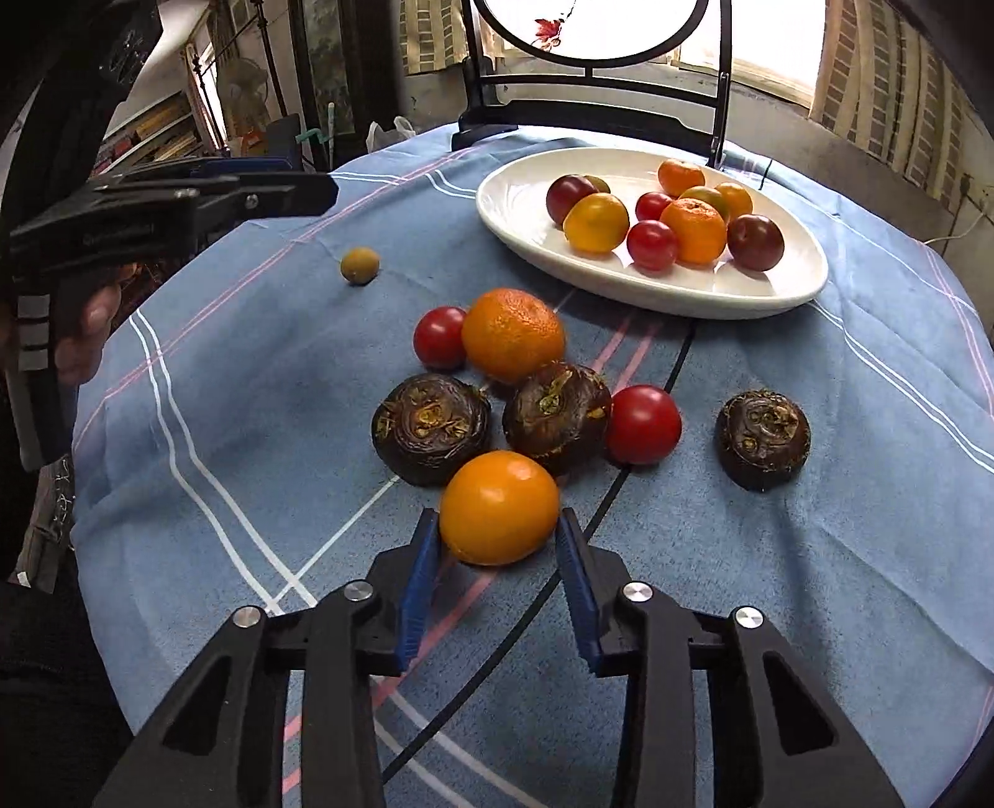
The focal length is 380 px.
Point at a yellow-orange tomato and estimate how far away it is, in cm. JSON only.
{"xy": [499, 507], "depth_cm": 10.6}
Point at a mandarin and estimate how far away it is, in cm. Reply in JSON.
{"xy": [513, 334], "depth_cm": 14.6}
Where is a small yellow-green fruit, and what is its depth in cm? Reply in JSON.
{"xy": [359, 266], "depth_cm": 22.1}
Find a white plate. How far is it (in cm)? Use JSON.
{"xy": [715, 299], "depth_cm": 14.5}
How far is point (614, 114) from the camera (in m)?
0.347
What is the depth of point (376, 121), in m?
1.143
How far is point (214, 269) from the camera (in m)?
0.298
